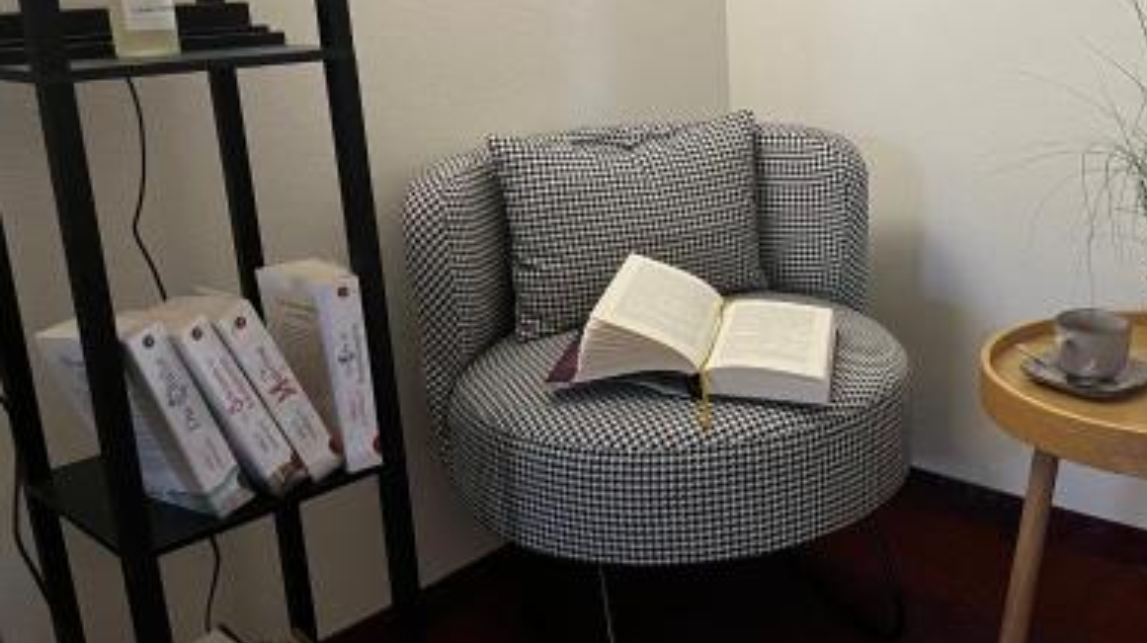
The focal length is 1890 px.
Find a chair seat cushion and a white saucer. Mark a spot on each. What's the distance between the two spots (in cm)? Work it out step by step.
Chair seat cushion: pixel (668, 460), depth ≈ 213.0 cm
White saucer: pixel (1092, 386), depth ≈ 214.9 cm
Difference across the image ≈ 48.9 cm
Depth difference = 214.9 − 213.0 = 1.9 cm
Total distance = √(difference across the image² + depth difference²) = √(48.9² + 1.9²) = 48.9 cm
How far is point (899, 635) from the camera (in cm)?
246.8
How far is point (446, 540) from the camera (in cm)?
256.4
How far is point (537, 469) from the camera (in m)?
2.162
